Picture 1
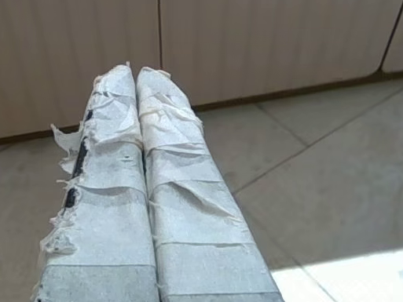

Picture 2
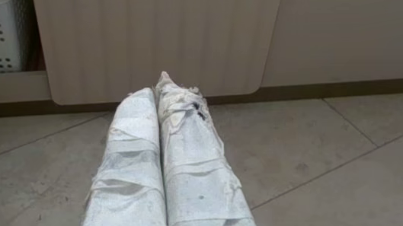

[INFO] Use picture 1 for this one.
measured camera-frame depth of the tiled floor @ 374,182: 94.8 centimetres
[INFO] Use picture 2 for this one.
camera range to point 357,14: 93.3 centimetres
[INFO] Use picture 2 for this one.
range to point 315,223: 85.8 centimetres
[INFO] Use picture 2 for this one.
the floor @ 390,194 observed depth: 91.9 centimetres
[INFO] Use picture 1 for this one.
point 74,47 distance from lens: 80.7 centimetres
